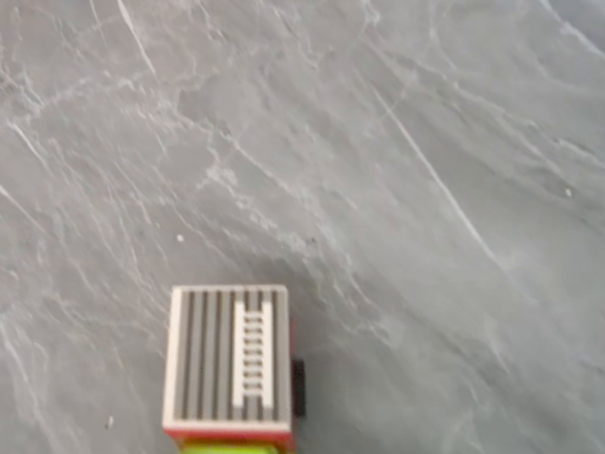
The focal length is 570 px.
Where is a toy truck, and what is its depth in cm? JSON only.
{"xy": [232, 406], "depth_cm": 11.7}
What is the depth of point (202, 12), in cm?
22.0
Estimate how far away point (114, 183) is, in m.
0.187
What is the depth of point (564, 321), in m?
0.151
